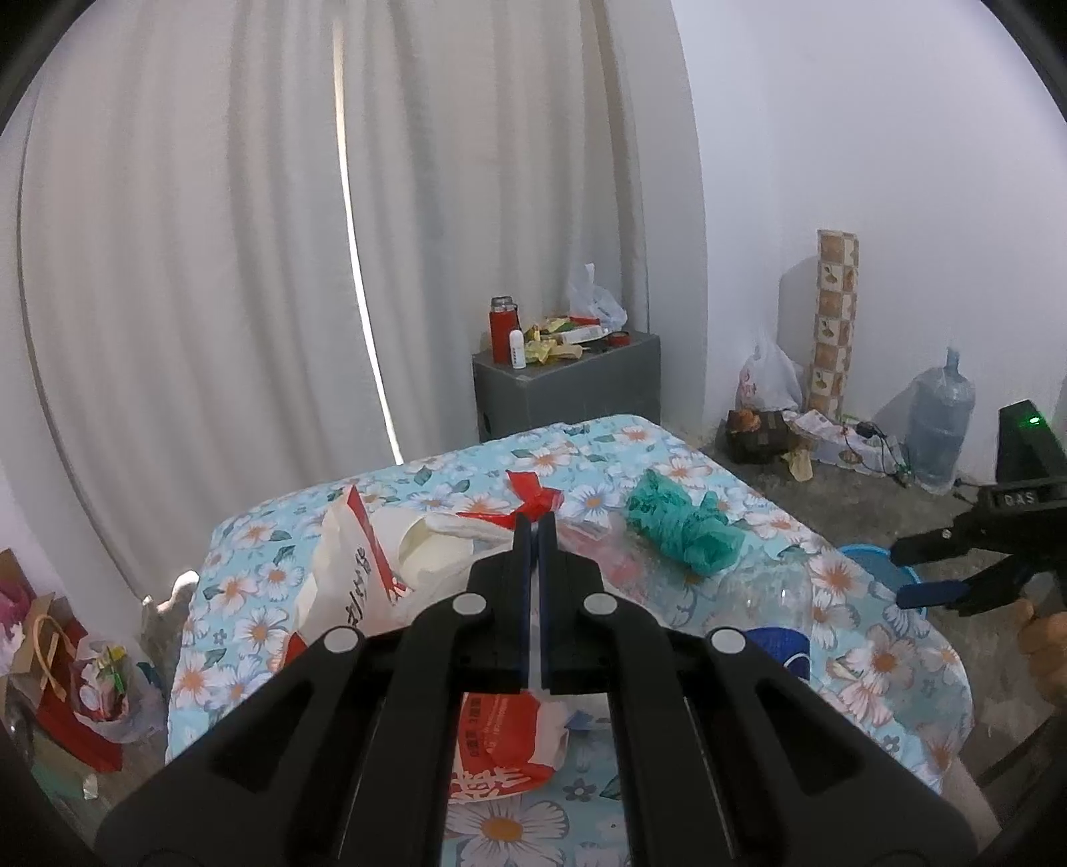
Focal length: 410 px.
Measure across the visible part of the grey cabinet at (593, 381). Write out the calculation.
True size ≈ 61.9 cm
Endpoints: (474, 394), (661, 375)
Apparent size = sqrt((661 - 474)^2 + (394 - 375)^2) = 188 px
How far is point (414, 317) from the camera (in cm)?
107.1
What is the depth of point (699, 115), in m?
0.960
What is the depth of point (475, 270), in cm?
120.6
